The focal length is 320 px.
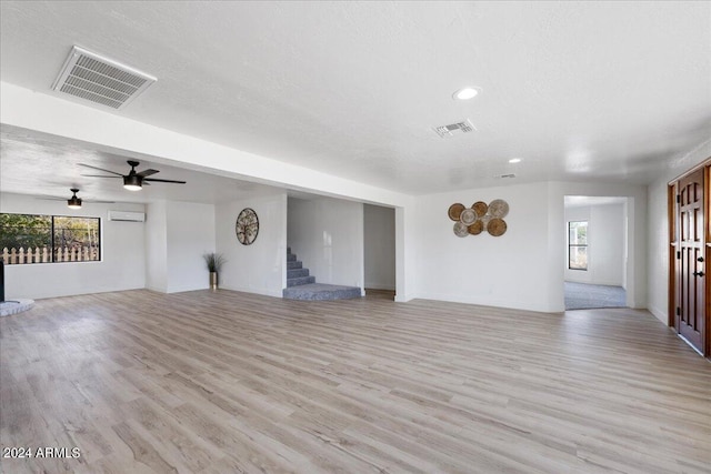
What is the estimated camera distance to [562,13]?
1464mm

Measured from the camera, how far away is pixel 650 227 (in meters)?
5.84

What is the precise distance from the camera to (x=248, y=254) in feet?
27.9

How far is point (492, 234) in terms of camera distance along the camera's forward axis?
20.9ft

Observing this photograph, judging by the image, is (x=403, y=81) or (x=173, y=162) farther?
(x=173, y=162)

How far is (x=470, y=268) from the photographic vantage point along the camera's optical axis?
667 cm

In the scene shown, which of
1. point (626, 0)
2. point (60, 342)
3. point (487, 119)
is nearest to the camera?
point (626, 0)

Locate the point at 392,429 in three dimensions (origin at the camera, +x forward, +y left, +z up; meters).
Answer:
(2.23, -0.26, -1.36)

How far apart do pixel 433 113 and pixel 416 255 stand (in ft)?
16.7

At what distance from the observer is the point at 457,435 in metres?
2.16

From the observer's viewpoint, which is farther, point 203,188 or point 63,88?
point 203,188

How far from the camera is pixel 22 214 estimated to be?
24.2ft

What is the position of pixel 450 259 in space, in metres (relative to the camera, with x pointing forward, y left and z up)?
(6.93, -2.09, -0.49)

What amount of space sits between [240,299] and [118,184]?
337 cm

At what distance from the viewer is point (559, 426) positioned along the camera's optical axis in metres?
2.23

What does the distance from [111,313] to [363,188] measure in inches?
209

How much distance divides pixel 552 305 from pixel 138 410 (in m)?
6.30

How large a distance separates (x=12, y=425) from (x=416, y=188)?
5935 millimetres

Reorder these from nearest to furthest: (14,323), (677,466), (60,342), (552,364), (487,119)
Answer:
(677,466)
(487,119)
(552,364)
(60,342)
(14,323)

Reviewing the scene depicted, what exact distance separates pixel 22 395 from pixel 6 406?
197 millimetres

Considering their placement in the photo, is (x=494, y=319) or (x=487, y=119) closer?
(x=487, y=119)

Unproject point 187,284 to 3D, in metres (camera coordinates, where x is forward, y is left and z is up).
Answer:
(8.74, 4.67, -1.32)

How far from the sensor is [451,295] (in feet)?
22.7
